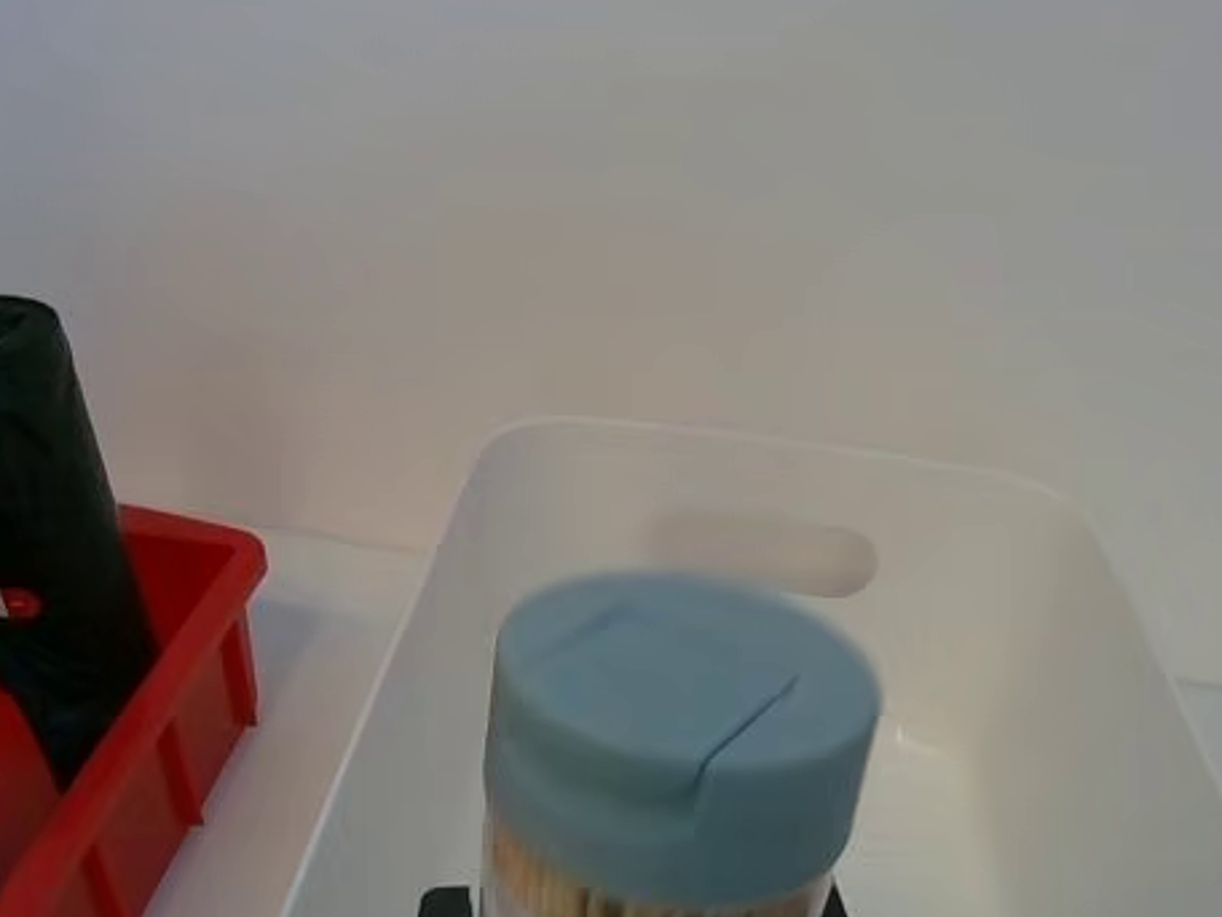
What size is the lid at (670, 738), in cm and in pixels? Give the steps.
Real span ≈ 4.1 cm
Endpoints: (493, 713), (864, 767)
Apparent span = sqrt((864 - 493)^2 + (767 - 713)^2) = 375 px
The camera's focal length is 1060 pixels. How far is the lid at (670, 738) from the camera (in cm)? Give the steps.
Depth = focal length * real span / apparent span = 1060 * 4.1 / 375 = 11.6 cm
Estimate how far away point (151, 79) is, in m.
0.361
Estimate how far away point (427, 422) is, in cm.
43.3
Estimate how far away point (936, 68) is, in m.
0.322
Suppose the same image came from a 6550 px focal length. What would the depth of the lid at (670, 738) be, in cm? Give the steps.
Depth = focal length * real span / apparent span = 6550 * 4.1 / 375 = 71.6 cm
